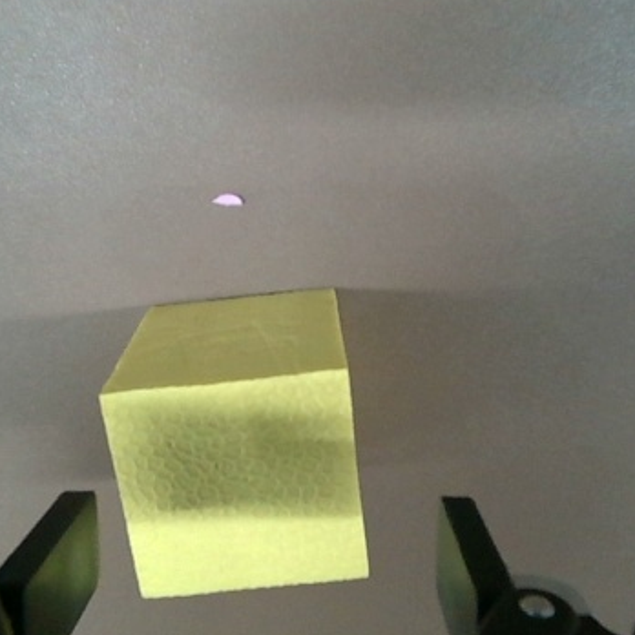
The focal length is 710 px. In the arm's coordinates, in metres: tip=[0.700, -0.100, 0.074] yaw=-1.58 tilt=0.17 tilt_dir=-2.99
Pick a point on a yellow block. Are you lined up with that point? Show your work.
Yellow block: pixel (239, 442)
Where the gripper would land: (269, 508)
Gap right in the image ~ -0.006 m
Gap up in the image ~ 0.019 m
Image right, in the arm's axes = (cos(yaw), sin(yaw)) = (cos(-1.58), sin(-1.58)) = (-0.009, -1.000)
Image up, in the arm's axes = (-sin(yaw), cos(yaw)) = (1.000, -0.009)
Move = gap right * image right + gap up * image up = -0.006 * (-0.009, -1.000) + 0.019 * (1.000, -0.009) = (0.019, 0.006) m
Goal = tip + move = (0.700, -0.100) + (0.019, 0.006) = (0.719, -0.094) m
Length of the move = sqrt(0.019**2 + 0.006**2) = 0.01992 m
Lined up (within 0.02 m)? 0.01992 < 0.02, so yes
